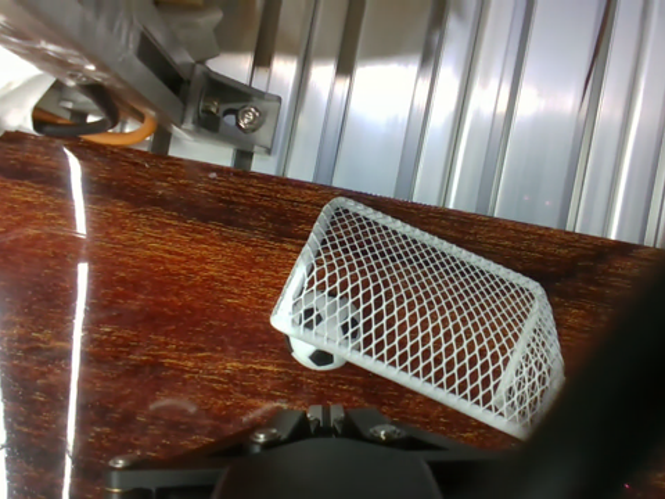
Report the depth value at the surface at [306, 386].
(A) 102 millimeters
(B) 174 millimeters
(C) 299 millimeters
C
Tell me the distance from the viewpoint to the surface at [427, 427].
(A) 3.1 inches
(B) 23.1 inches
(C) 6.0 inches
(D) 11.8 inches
D
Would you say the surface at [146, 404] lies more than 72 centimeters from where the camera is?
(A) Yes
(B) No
B
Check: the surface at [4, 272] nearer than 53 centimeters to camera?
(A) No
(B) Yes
B
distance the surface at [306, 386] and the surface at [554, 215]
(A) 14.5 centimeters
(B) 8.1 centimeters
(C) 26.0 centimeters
A
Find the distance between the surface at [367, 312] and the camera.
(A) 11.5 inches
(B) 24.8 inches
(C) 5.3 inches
A
